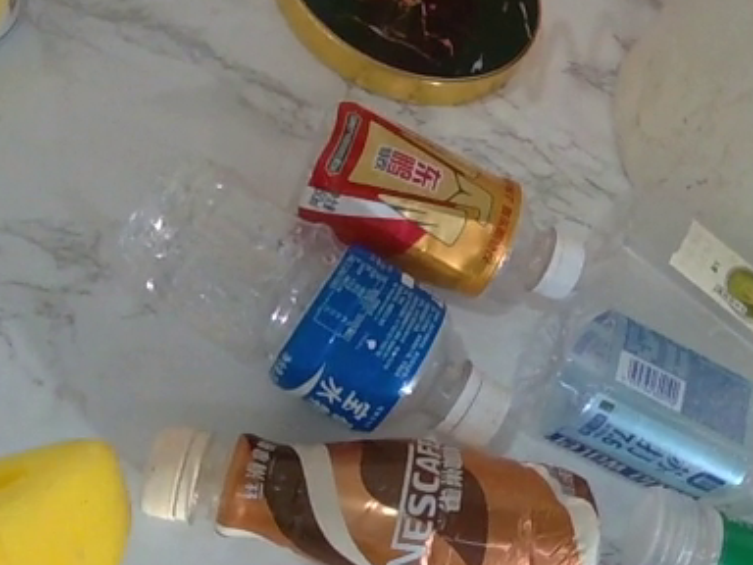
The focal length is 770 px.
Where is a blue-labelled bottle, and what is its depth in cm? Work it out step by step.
Position in the image: (353, 338)
Endpoints: (286, 388), (364, 250)
Apparent span = sqrt((364 - 286)^2 + (388 - 250)^2) = 159 px
True span: about 6.0 cm
Distance from the camera = focal length * true span / apparent span = 770 * 6.0 / 159 = 29.1 cm
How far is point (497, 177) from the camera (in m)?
0.34
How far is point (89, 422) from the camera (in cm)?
29.1
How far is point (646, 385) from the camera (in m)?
0.32
